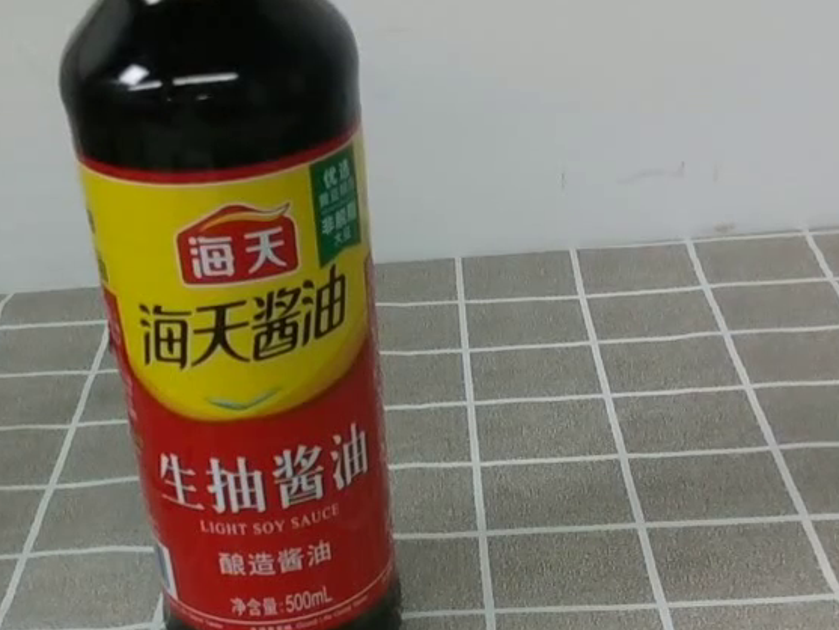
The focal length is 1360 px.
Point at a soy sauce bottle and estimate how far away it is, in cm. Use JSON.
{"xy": [213, 47], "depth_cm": 25.7}
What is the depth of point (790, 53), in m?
0.562
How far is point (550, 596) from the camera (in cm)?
41.7
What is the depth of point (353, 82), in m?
0.278
